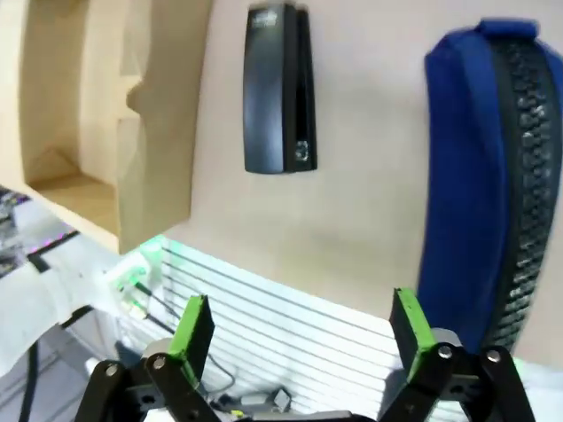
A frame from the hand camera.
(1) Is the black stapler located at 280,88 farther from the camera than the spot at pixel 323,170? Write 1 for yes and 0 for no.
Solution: 0
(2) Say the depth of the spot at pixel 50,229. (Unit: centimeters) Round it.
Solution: 178 centimeters
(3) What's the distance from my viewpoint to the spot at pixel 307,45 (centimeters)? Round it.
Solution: 20 centimeters
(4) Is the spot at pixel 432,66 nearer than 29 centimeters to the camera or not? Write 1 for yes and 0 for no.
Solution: 1
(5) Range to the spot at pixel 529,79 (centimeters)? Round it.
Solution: 9 centimeters
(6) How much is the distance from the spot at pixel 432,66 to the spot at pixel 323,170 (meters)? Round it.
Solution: 0.10 meters
